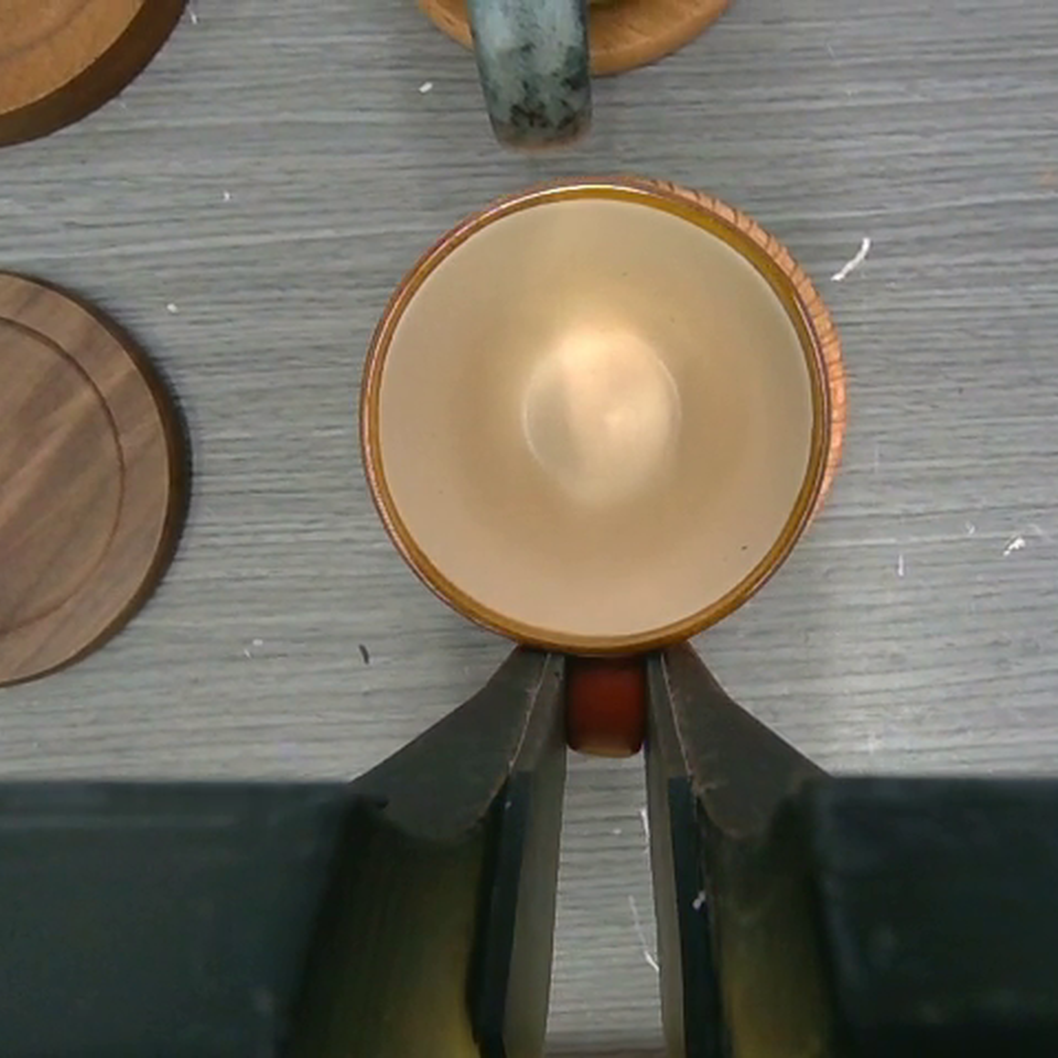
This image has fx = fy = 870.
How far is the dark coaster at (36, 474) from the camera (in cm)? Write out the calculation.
Physical span ≈ 8.1 cm
Opposite edges: (56, 287), (56, 668)
Span in pixels = 668 - 287 = 381 px
Distance = focal length · physical span / span in pixels = 870 · 8.1 / 381 = 18.5 cm
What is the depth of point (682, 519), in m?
0.122
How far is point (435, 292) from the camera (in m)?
0.116
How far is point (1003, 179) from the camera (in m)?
0.192
